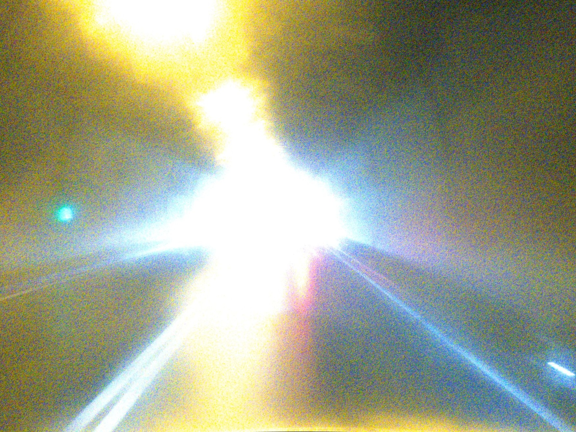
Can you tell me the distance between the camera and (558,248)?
7.94 m

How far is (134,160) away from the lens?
25.4 m

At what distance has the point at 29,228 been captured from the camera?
49.6 ft

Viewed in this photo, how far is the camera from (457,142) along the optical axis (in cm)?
1239

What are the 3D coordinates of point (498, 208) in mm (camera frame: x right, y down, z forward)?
(3826, -121, 10465)

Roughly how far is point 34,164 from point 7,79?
3.10 m

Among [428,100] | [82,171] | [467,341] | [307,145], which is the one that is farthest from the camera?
[307,145]

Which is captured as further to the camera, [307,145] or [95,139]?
[307,145]

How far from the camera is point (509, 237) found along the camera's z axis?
9851 mm

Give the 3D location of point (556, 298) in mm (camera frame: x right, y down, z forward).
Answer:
(3636, 1062, 7813)

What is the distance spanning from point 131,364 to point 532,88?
6.71m

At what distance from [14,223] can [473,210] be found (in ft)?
35.7

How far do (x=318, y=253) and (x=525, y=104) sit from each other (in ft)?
55.5

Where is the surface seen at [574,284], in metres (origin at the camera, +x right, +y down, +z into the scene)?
(3.72, 0.84, 7.49)

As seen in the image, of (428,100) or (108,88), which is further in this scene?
(108,88)

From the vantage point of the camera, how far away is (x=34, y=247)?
603 inches

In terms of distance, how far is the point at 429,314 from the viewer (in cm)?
895

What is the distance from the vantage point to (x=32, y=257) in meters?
15.1

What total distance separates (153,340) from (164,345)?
135mm

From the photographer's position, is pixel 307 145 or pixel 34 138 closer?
pixel 34 138

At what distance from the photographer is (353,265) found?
1749 cm

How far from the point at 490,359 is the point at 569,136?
333 cm

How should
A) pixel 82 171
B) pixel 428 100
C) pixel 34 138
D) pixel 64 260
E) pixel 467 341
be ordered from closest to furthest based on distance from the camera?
pixel 467 341 → pixel 428 100 → pixel 34 138 → pixel 64 260 → pixel 82 171
